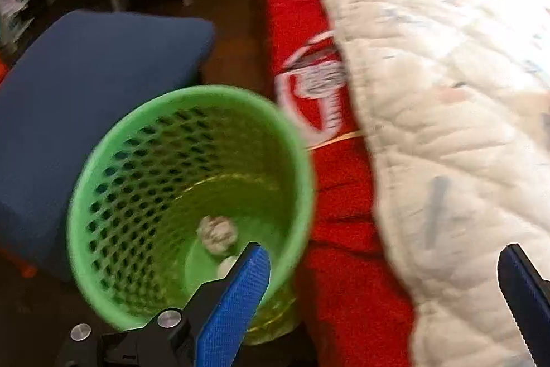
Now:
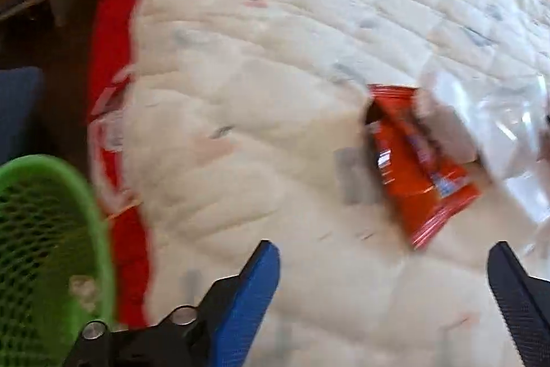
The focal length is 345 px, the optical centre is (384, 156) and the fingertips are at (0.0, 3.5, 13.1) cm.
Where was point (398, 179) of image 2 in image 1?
out of view
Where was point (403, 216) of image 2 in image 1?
out of view
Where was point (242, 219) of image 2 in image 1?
[484, 144]
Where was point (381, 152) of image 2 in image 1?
out of view
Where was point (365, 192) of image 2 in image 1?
out of view
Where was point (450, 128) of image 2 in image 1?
out of view
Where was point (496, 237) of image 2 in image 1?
out of view
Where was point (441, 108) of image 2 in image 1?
out of view
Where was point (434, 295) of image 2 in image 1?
out of view
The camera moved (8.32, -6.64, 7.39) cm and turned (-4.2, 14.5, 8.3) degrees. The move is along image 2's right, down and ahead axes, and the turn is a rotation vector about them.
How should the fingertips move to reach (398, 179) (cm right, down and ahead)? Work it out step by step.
Match in image 1: out of view, so can't triangulate
Depth by eye: about 19.7 cm
Right of the camera = (x - centre x) * depth / focal length = (398 - 384) * 19.7 / 345 = 0.8 cm
Down from the camera = (y - centre y) * depth / focal length = (179 - 156) * 19.7 / 345 = 1.3 cm
From the fingertips = (right, down, depth) - fingertips = (0.8, 1.3, 19.7) - (0.0, 3.5, 13.1) = (0.8, -2.2, 6.6) cm
Between the fingers? no
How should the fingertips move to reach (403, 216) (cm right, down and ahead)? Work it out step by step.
Match in image 1: out of view, so can't triangulate
Depth by eye: about 19.5 cm
Right of the camera = (x - centre x) * depth / focal length = (403 - 384) * 19.5 / 345 = 1.1 cm
Down from the camera = (y - centre y) * depth / focal length = (216 - 156) * 19.5 / 345 = 3.4 cm
From the fingertips = (right, down, depth) - fingertips = (1.1, 3.4, 19.5) - (0.0, 3.5, 13.1) = (1.1, -0.1, 6.4) cm
Between the fingers? no
